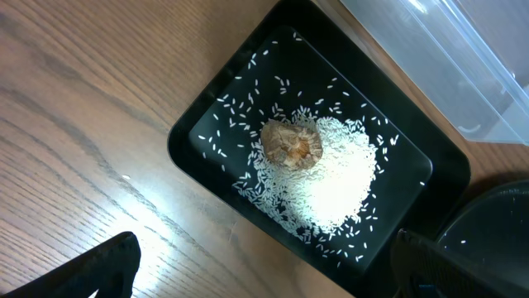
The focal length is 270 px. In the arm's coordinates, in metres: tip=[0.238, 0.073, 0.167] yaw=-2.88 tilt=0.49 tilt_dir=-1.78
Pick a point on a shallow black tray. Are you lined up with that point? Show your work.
Shallow black tray: at (318, 58)
Spot straight below the gripper: (223, 179)
Gap right in the image ≈ 0.098 m
Gap up in the image ≈ 0.126 m
Image right, in the arm's axes = (cos(yaw), sin(yaw)) = (cos(-2.88), sin(-2.88)) = (-0.966, -0.259)
Image up, in the arm's axes = (-sin(yaw), cos(yaw)) = (0.259, -0.966)
Move = gap right * image right + gap up * image up = 0.098 * (-0.966, -0.259) + 0.126 * (0.259, -0.966) = (-0.062, -0.147) m
Target = tip + move = (0.238, 0.073) + (-0.062, -0.147) = (0.176, -0.074) m
Length of the move = sqrt((-0.062)^2 + (-0.147)^2) = 0.160 m
Lined up (within 0.02 m)? 0.160 >= 0.02, so no
